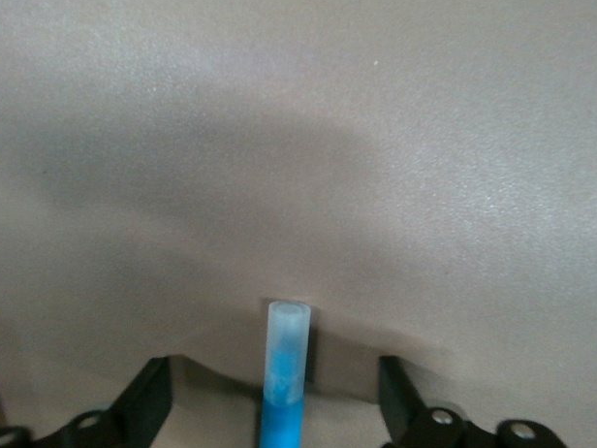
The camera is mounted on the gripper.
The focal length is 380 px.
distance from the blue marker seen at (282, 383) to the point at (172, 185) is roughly 3.2 inches
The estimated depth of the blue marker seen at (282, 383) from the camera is 5.3 inches.
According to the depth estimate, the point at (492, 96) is 4.8 inches from the camera.
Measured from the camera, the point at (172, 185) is 5.3 inches away.
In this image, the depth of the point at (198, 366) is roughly 5.8 inches.
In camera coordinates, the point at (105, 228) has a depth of 5.5 inches.
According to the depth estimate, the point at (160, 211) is 5.4 inches from the camera.
